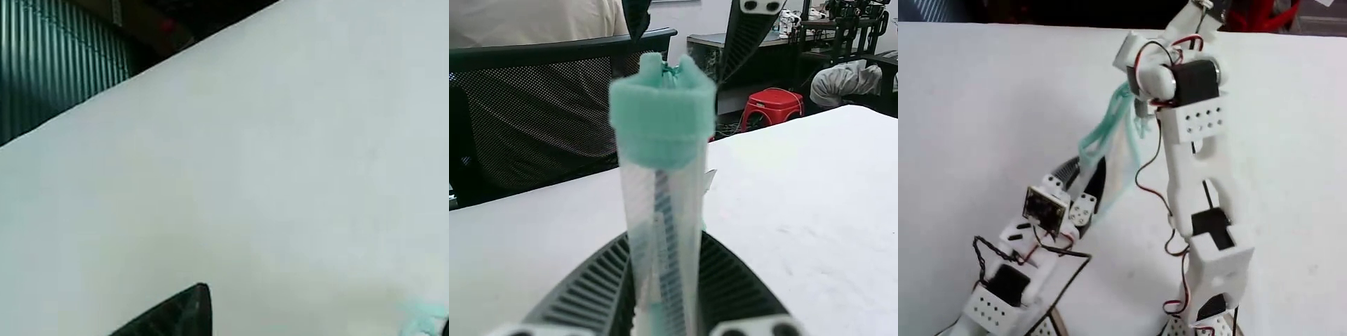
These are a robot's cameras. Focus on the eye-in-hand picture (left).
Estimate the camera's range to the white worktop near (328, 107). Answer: Approx. 0.369 meters
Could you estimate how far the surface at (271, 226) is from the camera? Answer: Approx. 0.368 meters
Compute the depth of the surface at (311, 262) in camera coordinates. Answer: Approx. 0.346 meters
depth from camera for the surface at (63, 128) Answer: Approx. 0.504 meters
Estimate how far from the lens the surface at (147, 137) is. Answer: Approx. 0.448 meters
